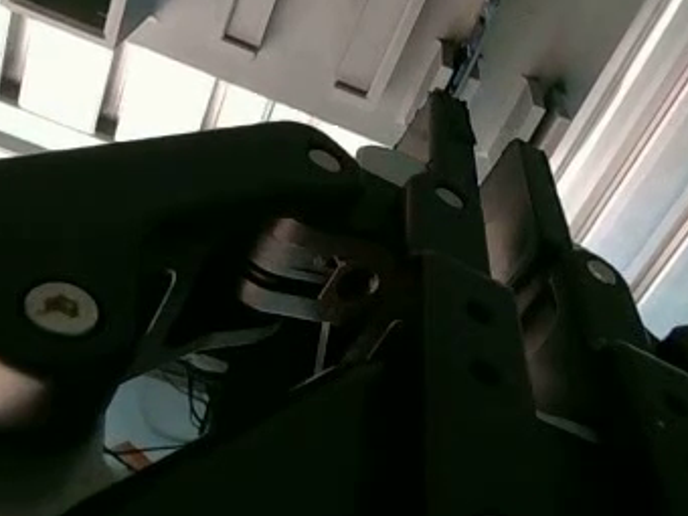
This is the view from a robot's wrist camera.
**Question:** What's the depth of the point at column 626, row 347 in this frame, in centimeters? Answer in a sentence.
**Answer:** The point at column 626, row 347 lies at roughly 10 centimeters from the camera.

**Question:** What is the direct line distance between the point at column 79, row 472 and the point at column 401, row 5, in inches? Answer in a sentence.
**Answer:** The distance from the point at column 79, row 472 to the point at column 401, row 5 is 9 inches.

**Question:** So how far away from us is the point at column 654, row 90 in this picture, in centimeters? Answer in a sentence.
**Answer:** The point at column 654, row 90 is at a depth of 30 centimeters.

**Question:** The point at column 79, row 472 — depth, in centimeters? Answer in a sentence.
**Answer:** The distance from the camera to the point at column 79, row 472 is 8 centimeters.

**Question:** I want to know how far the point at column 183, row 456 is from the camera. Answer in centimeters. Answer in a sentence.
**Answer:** Along the camera's viewing axis, the point at column 183, row 456 is 7 centimeters out.

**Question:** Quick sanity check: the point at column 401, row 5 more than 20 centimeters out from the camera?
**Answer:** yes

